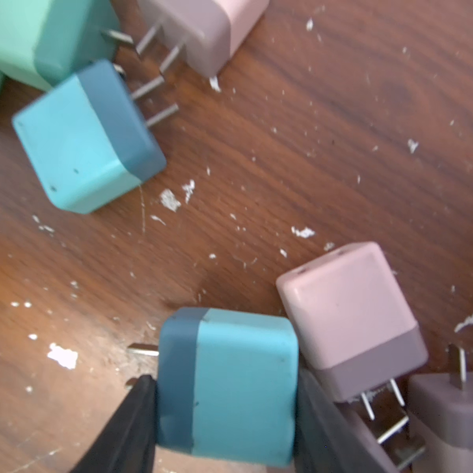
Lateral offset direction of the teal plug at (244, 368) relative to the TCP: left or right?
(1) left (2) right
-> 2
